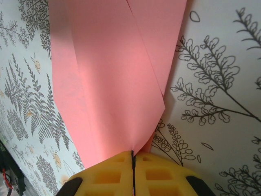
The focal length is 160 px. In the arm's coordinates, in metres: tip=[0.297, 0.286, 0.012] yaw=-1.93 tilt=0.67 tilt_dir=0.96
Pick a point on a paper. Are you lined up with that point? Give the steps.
Paper: pixel (110, 73)
Where the gripper would land if lowered vertically: (135, 156)
Gap right in the picture: about -0.012 m
Gap up in the picture: about 0.050 m
Picture right, in the arm's axes = (cos(yaw), sin(yaw)) = (cos(-1.93), sin(-1.93)) = (-0.352, -0.936)
Picture up, in the arm's axes = (-sin(yaw), cos(yaw)) = (0.936, -0.352)
Move = gap right * picture right + gap up * picture up = -0.012 * (-0.352, -0.936) + 0.050 * (0.936, -0.352) = (0.051, -0.006) m
Goal = tip + move = (0.297, 0.286) + (0.051, -0.006) = (0.348, 0.280) m
Distance to move = sqrt(0.051^2 + (-0.006)^2) = 0.051 m
Lined up (within 0.02 m)? 0.051 >= 0.02, so no
